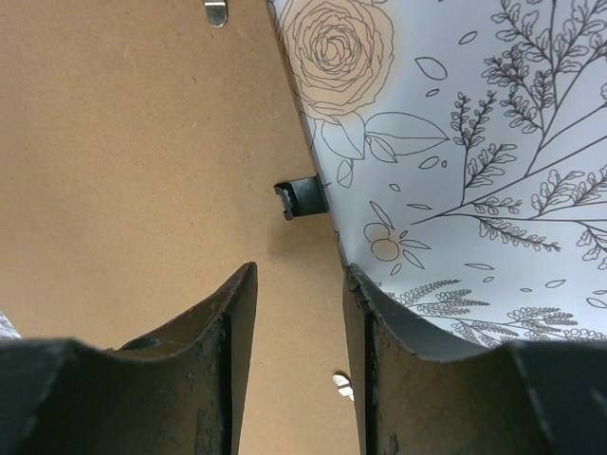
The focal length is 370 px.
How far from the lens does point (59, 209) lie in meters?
0.199

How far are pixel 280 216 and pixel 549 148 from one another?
9.3cm

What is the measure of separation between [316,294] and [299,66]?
9.2 centimetres

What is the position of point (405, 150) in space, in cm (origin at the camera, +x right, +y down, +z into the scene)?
(3.4, -2.6, 12.1)

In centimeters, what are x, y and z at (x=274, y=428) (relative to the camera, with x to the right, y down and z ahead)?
(-1.7, 12.5, 23.0)

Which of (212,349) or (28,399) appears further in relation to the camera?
(212,349)

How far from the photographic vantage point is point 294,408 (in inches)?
8.33

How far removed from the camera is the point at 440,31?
101mm

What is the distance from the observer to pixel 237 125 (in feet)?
0.450

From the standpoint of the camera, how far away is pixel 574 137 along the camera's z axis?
0.102 meters

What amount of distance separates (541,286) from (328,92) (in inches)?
3.86

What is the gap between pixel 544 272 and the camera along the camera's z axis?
0.124 metres

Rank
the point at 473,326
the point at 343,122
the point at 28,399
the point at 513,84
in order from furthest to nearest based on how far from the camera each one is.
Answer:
the point at 473,326 > the point at 343,122 > the point at 513,84 > the point at 28,399

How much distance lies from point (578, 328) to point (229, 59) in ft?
0.503

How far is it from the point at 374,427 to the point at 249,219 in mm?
95

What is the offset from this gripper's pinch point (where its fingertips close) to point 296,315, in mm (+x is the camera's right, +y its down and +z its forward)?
(0, 23, 24)

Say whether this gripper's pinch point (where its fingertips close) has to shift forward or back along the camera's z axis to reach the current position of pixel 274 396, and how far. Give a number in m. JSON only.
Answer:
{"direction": "forward", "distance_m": 0.064}

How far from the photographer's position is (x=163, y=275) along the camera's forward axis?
0.644 ft

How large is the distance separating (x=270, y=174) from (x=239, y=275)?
0.040 m

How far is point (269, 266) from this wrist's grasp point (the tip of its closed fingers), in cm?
1.9

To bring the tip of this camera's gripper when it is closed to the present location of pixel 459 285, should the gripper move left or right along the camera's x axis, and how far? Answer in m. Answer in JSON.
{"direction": "right", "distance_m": 0.061}

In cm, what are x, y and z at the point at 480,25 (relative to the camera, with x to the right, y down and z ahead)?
(4.7, -5.4, 9.8)

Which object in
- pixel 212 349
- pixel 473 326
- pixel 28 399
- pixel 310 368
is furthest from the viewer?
pixel 310 368

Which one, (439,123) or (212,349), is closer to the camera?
(212,349)

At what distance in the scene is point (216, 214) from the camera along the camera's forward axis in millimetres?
162

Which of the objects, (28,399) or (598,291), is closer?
(28,399)

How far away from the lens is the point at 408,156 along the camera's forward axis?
0.399ft
